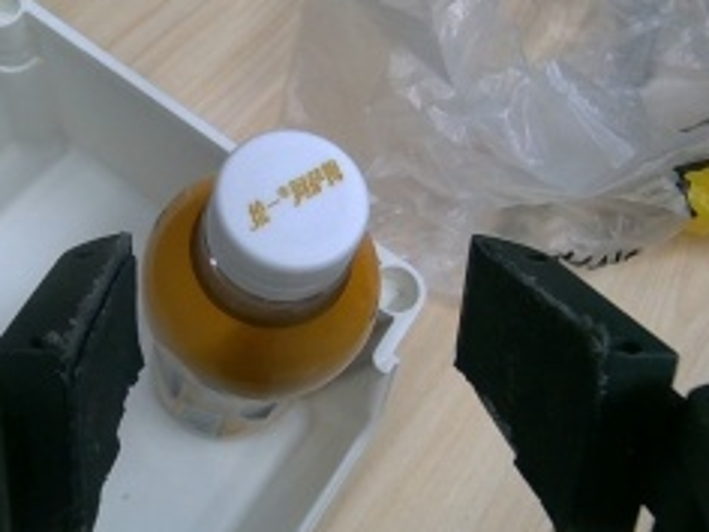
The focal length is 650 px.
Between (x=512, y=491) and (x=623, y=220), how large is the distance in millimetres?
124

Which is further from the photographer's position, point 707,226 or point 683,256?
point 683,256

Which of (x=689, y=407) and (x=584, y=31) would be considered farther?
(x=584, y=31)

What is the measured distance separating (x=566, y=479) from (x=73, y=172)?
0.259 metres

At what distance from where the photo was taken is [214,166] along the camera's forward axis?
9.05 inches

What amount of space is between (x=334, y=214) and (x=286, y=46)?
0.784ft

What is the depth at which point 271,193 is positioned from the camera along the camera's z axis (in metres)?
0.119

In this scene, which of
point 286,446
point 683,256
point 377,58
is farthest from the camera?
point 683,256

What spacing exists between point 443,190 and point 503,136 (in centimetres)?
3.0

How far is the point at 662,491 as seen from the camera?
7.7 centimetres

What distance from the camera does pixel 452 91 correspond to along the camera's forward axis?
0.778 ft

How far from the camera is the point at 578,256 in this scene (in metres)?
0.303

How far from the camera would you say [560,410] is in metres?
0.083

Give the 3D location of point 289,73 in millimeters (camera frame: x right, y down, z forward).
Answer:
(-30, -87, 290)

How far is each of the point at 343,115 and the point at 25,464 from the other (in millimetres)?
210

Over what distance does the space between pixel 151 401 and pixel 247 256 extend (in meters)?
0.166

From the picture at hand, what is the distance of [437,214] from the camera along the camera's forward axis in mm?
287

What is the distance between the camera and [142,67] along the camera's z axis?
308 mm

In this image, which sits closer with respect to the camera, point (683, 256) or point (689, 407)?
point (689, 407)

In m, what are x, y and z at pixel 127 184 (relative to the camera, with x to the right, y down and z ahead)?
(-0.102, -0.037, 0.282)

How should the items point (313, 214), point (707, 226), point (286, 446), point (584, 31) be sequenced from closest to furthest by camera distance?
1. point (313, 214)
2. point (286, 446)
3. point (707, 226)
4. point (584, 31)

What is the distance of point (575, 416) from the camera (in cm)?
8.0

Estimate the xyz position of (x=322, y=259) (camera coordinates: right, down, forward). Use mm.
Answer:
(-6, -1, 118)
